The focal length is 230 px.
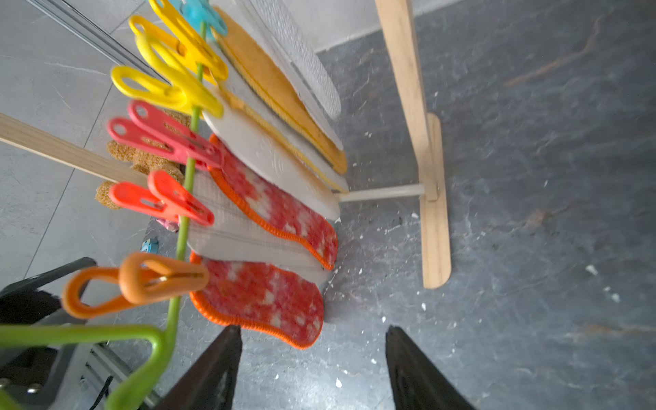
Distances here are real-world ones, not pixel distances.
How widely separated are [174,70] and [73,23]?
2.452ft

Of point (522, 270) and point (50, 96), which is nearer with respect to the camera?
point (522, 270)

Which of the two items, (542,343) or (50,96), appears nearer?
(542,343)

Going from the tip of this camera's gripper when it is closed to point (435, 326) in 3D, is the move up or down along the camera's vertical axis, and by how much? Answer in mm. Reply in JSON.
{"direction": "down", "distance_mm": 79}

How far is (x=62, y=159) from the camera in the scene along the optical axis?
0.303 meters

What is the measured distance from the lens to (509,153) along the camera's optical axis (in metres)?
0.280

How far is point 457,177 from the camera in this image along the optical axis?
30.0cm

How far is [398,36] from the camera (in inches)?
4.38

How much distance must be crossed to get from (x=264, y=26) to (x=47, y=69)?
0.687m

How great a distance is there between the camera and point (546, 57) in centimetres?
29.1

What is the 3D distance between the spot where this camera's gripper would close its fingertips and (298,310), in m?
0.168

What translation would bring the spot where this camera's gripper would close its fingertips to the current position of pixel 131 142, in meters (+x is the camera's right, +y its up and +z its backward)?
(-0.095, 0.081, -0.023)

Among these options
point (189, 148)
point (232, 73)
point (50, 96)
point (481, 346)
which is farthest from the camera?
point (50, 96)

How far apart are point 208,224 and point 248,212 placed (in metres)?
0.041

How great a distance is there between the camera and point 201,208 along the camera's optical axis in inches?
5.32

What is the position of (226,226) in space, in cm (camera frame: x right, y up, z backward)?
(-6.4, -1.4, -16.3)

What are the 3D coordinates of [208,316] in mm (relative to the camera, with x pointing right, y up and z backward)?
(-68, -66, -146)

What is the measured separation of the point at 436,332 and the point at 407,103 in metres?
0.241

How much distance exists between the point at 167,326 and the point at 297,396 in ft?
0.931

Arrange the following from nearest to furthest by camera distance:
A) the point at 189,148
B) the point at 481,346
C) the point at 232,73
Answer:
the point at 189,148, the point at 232,73, the point at 481,346

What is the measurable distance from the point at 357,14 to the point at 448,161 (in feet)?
1.047

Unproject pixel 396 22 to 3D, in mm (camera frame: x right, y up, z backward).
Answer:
(37, 78, -104)

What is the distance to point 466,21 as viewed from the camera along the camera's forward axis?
14.15 inches

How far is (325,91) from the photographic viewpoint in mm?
289

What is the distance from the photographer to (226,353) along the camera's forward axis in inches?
3.10

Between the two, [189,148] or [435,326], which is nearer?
[189,148]

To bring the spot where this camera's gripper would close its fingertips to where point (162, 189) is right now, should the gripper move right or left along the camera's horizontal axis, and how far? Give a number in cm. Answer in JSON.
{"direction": "left", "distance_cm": 7.5}
